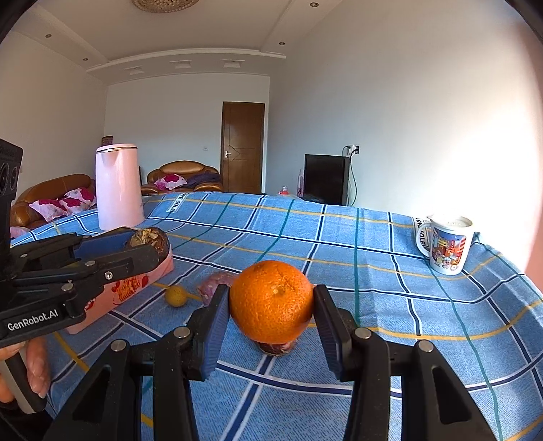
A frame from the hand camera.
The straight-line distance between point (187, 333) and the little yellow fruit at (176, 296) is 17 centimetres.
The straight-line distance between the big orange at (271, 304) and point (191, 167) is 408 centimetres.
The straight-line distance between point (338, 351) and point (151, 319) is 21 centimetres.
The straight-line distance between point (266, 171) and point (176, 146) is 197 centimetres.
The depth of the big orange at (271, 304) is 10 centimetres.
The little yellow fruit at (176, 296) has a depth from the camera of 22 centimetres.
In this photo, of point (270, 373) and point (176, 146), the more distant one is point (176, 146).
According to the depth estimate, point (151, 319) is 20 centimetres from the camera.
